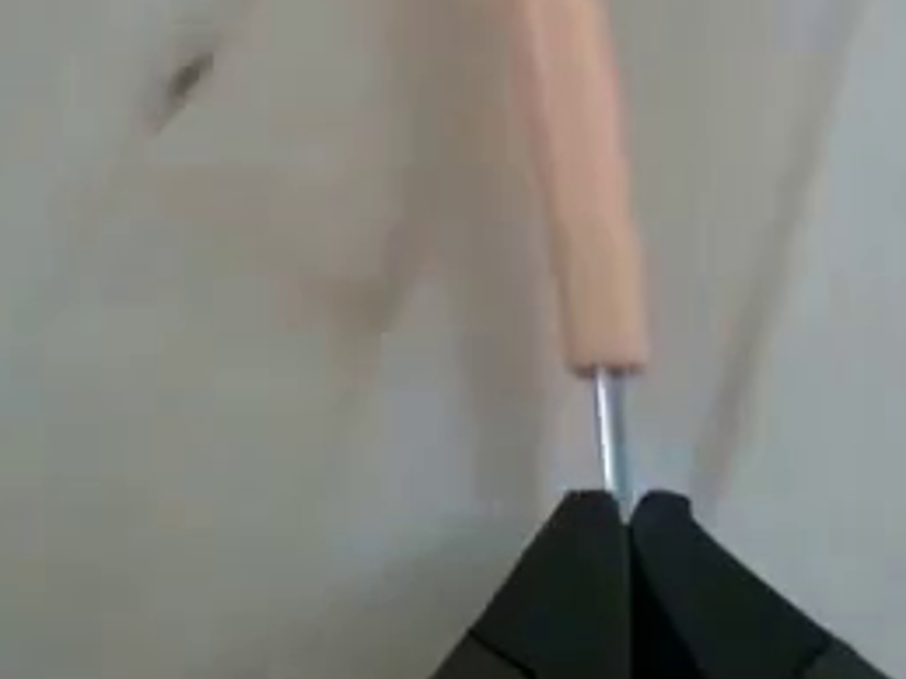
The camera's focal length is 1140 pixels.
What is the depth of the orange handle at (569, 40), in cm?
13.2
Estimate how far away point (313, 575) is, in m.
0.119
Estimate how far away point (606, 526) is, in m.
0.095
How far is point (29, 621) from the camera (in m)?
0.112
